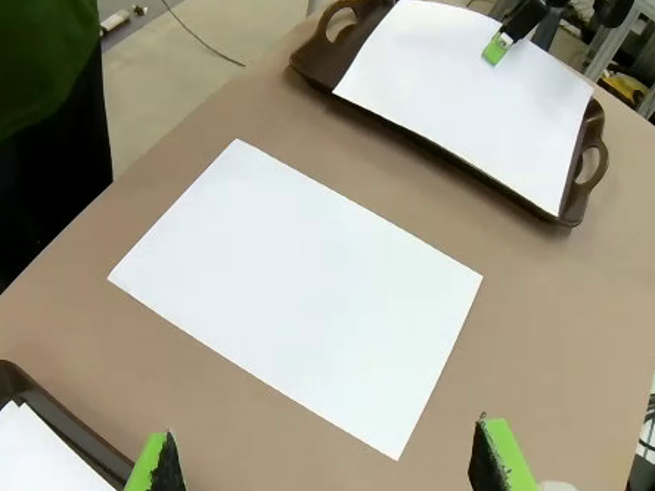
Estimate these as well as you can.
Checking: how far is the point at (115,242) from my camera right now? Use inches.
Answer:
Looks like 18.2 in.
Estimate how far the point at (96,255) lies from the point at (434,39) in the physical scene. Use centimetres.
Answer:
The distance is about 48.3 cm.
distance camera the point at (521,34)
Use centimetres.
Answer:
60.5 cm or so.
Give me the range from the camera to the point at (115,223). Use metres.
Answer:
Roughly 0.474 m.
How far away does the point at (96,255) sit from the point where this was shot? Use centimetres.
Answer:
45.2 cm, roughly.
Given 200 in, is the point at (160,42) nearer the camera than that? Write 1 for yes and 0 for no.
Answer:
1
